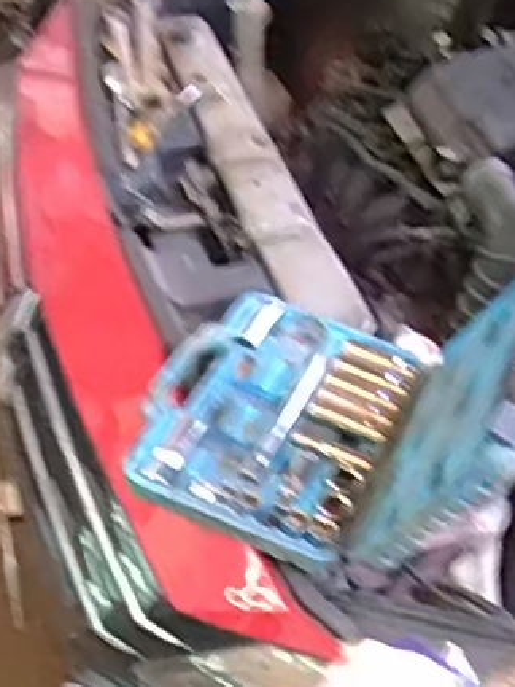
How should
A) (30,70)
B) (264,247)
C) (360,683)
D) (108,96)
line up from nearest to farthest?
(360,683) → (264,247) → (108,96) → (30,70)

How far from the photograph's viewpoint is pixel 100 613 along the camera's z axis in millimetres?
774

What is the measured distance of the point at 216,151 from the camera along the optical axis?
3.478 feet

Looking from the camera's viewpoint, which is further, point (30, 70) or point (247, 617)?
point (30, 70)

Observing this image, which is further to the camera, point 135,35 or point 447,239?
point 135,35

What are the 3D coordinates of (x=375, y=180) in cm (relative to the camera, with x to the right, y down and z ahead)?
(15.0, -20.3, 116.3)

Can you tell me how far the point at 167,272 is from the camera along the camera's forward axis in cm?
91.7

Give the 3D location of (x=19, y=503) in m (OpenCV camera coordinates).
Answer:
(-0.247, 0.169, 0.994)

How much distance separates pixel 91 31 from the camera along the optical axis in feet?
3.936

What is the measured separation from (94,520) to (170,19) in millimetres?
690

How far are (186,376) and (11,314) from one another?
291 millimetres

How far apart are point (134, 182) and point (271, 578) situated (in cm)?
52.2

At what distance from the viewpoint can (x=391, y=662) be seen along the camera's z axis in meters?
0.339

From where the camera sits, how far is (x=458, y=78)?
1.032 m

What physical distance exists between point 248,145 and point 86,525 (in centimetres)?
47.2

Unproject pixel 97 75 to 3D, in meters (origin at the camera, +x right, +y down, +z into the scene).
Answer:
(-0.181, -0.307, 1.119)

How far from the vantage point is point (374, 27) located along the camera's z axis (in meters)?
1.462

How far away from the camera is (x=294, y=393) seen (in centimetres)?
75.6

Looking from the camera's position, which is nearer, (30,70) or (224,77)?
(224,77)

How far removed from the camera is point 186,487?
2.220 ft

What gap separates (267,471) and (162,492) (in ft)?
0.257

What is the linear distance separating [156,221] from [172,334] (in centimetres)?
16.8

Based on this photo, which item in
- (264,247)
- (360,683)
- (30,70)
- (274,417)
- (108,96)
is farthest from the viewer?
(30,70)
